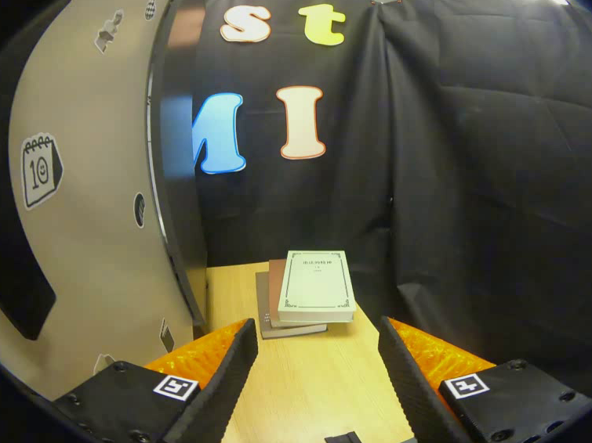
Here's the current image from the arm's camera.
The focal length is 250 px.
> Give your best guess for how wide the pale green booklet @ (317, 290) is.
162 mm.
> What's the distance from my viewpoint to the pale green booklet @ (317, 290)?
546 mm.
